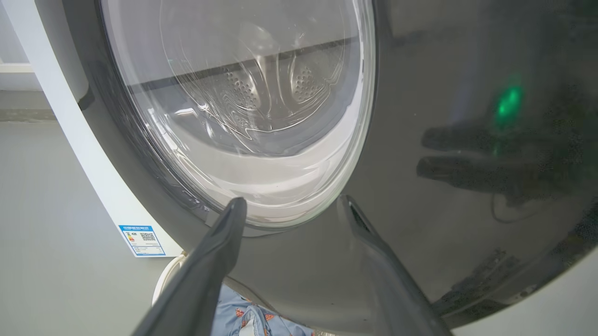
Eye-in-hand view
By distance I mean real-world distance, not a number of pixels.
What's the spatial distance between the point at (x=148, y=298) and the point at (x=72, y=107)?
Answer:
I'd say 39.5 centimetres.
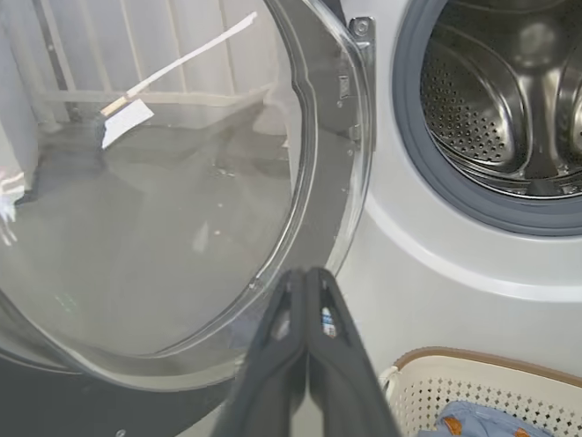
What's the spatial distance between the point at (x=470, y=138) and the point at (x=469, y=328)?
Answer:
I'd say 36.6 centimetres.
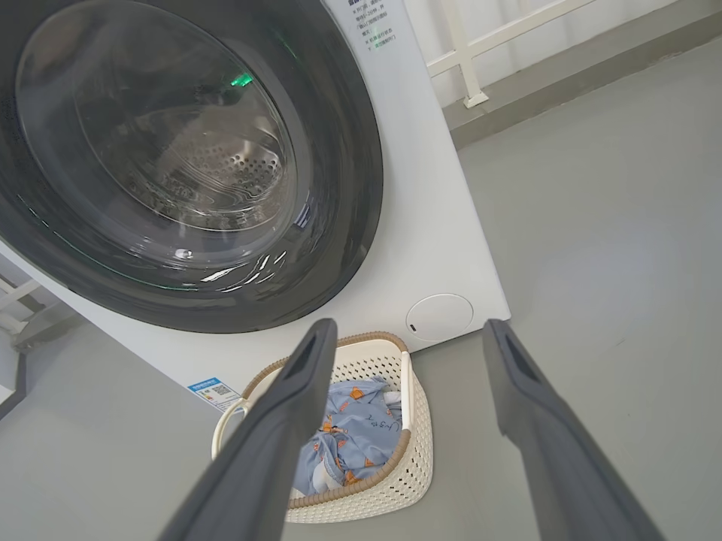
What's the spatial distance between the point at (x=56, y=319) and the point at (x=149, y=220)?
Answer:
I'd say 167.4 centimetres.
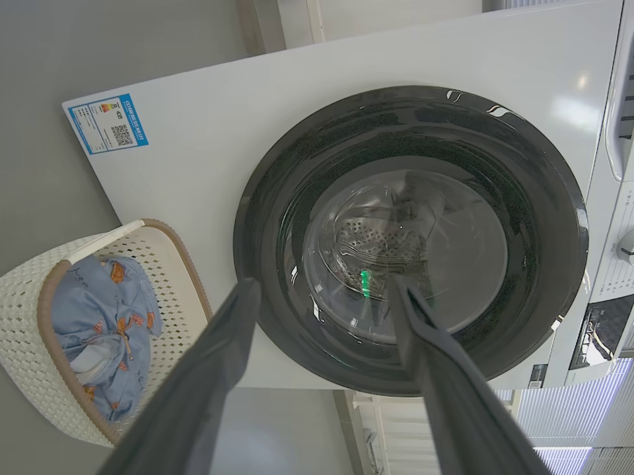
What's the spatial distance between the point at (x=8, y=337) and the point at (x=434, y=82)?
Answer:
I'd say 51.4 centimetres.
